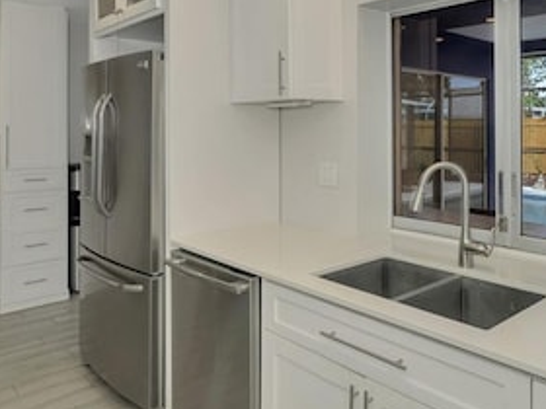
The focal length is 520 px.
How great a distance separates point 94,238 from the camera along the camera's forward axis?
2.87 m

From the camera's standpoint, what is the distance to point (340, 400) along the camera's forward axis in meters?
1.71

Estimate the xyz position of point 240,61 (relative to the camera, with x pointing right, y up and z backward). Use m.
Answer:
(-0.16, 0.72, -2.49)

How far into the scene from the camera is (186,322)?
236 cm

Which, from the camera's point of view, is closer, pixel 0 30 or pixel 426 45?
pixel 426 45

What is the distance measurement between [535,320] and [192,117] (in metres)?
1.66

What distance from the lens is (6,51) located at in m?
3.84

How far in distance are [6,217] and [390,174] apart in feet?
9.91

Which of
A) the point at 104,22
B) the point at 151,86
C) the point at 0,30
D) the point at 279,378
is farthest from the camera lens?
the point at 0,30

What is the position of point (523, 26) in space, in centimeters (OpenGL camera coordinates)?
(101, 72, -196)

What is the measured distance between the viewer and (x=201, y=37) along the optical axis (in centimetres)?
245

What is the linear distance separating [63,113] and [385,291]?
310cm

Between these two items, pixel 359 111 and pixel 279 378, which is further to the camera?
pixel 359 111

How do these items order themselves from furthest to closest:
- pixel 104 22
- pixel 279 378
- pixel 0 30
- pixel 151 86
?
1. pixel 0 30
2. pixel 104 22
3. pixel 151 86
4. pixel 279 378

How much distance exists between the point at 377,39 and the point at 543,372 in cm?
172

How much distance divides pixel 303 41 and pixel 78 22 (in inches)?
125

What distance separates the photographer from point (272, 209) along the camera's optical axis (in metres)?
2.84

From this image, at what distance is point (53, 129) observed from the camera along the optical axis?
4.11 meters

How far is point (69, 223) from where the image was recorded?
4451 millimetres

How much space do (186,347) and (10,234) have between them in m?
2.36

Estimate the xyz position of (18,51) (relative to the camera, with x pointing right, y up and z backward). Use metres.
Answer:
(-1.94, 1.19, -3.89)

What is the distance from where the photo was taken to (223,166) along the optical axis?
2.61 metres

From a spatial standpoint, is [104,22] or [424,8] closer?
[424,8]
